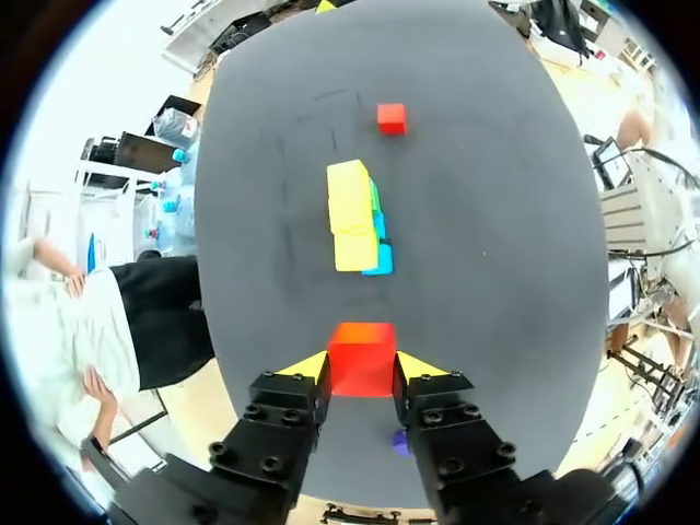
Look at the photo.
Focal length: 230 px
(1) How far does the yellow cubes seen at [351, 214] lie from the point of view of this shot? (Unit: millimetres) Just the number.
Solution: 184
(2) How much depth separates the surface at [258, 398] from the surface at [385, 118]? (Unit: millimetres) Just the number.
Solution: 157
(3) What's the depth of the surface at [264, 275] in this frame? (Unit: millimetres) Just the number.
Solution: 313
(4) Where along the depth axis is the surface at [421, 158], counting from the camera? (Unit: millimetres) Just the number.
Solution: 251
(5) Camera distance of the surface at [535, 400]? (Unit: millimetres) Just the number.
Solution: 224
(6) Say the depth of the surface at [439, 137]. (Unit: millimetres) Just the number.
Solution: 243
